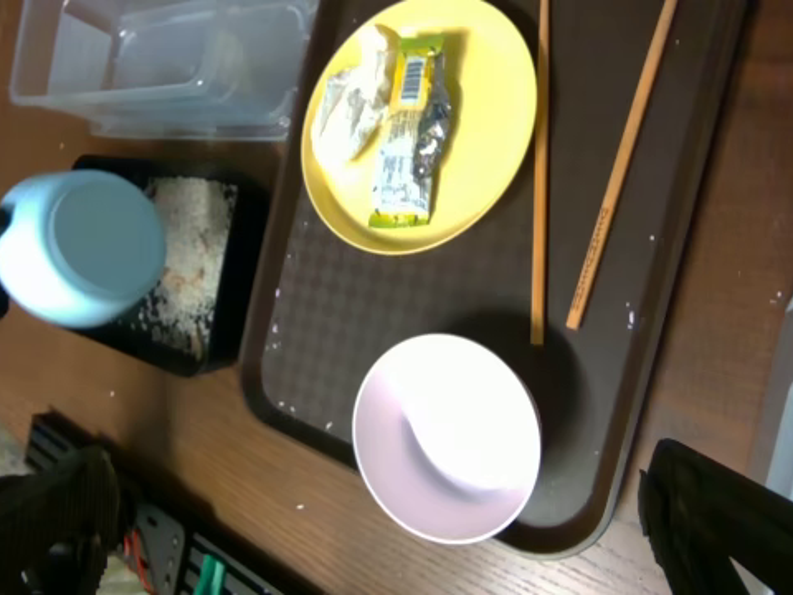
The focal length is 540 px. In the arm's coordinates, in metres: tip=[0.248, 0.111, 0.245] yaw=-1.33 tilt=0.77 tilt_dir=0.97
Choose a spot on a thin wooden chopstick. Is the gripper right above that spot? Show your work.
Thin wooden chopstick: at (590, 270)
Where the gripper would land: (609, 403)
Gap right in the image: about -0.007 m
Gap up in the image: about 0.076 m
Image right, in the arm's axes = (cos(yaw), sin(yaw)) = (cos(-1.33), sin(-1.33)) = (0.238, -0.971)
Image up, in the arm's axes = (-sin(yaw), cos(yaw)) = (0.971, 0.238)
Move = gap right * image right + gap up * image up = -0.007 * (0.238, -0.971) + 0.076 * (0.971, 0.238) = (0.072, 0.025) m
New position = tip + move = (0.248, 0.111) + (0.072, 0.025) = (0.320, 0.136) m
Distance to move = sqrt(0.072^2 + 0.025^2) = 0.076 m
Lined up (within 0.02 m)? 0.076 >= 0.02, so no
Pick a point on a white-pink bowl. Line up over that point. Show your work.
White-pink bowl: at (446, 427)
Where the gripper would land: (609, 403)
Gap right in the image: about -0.099 m
Gap up in the image: about -0.020 m
Image right, in the arm's axes = (cos(yaw), sin(yaw)) = (cos(-1.33), sin(-1.33)) = (0.238, -0.971)
Image up, in the arm's axes = (-sin(yaw), cos(yaw)) = (0.971, 0.238)
Move = gap right * image right + gap up * image up = -0.099 * (0.238, -0.971) + (-0.020) * (0.971, 0.238) = (-0.043, 0.091) m
New position = tip + move = (0.248, 0.111) + (-0.043, 0.091) = (0.205, 0.202) m
Distance to move = sqrt((-0.043)^2 + 0.091^2) = 0.101 m
Lined up before the move (within 0.02 m)? 0.101 >= 0.02, so no
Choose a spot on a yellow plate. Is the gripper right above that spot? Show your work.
Yellow plate: at (491, 75)
Where the gripper would land: (609, 403)
Gap right in the image: about -0.062 m
Gap up in the image: about 0.210 m
Image right, in the arm's axes = (cos(yaw), sin(yaw)) = (cos(-1.33), sin(-1.33)) = (0.238, -0.971)
Image up, in the arm's axes = (-sin(yaw), cos(yaw)) = (0.971, 0.238)
Move = gap right * image right + gap up * image up = -0.062 * (0.238, -0.971) + 0.210 * (0.971, 0.238) = (0.189, 0.110) m
New position = tip + move = (0.248, 0.111) + (0.189, 0.110) = (0.437, 0.221) m
Distance to move = sqrt(0.189^2 + 0.110^2) = 0.219 m
Lined up (within 0.02 m)? 0.219 >= 0.02, so no
